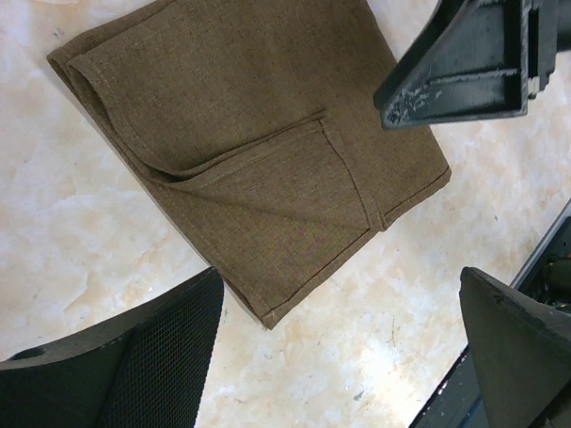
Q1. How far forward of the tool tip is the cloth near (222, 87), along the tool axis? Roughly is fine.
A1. Roughly 19cm.

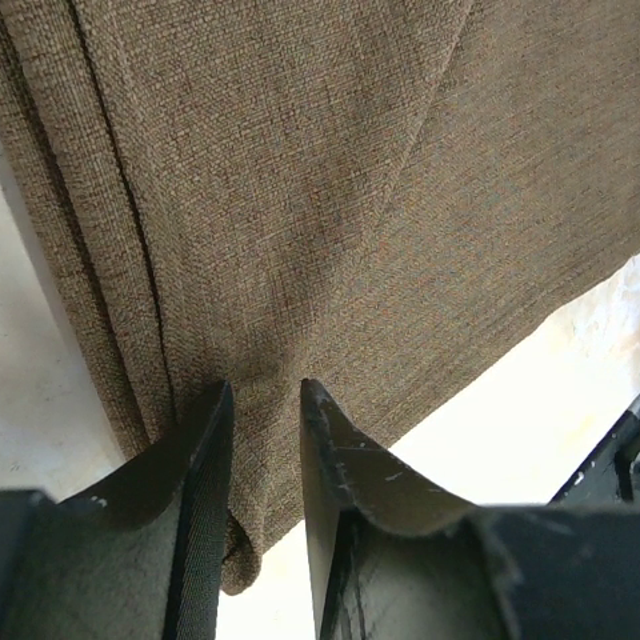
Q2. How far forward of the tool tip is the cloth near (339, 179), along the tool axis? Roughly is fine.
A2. Roughly 4cm.

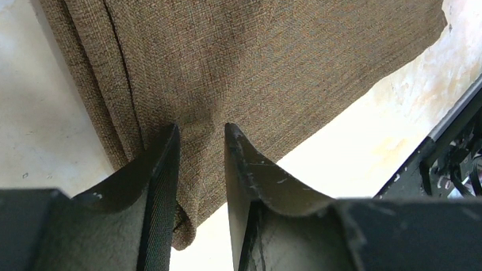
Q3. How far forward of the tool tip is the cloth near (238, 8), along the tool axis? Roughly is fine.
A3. Roughly 4cm.

